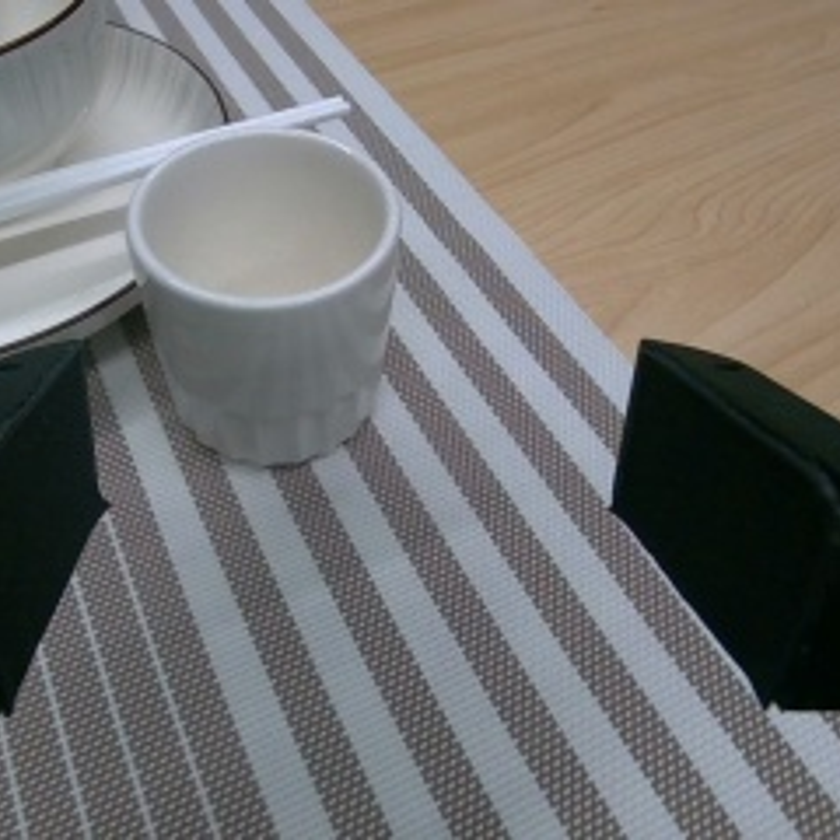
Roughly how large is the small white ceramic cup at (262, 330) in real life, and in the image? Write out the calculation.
Actual size ≈ 8.7 cm
Edge pixels: (262, 131), (262, 463)
Apparent size = 463 - 131 = 332 px
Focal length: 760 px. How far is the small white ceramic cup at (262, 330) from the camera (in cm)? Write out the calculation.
Depth = focal length · actual size / apparent size = 760 · 8.7 / 332 = 19.9 cm
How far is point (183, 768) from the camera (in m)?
0.172
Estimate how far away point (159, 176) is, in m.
0.185
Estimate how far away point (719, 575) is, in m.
0.088
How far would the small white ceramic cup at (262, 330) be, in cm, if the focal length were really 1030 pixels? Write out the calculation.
Depth = focal length · actual size / apparent size = 1030 · 8.7 / 332 = 27.0 cm
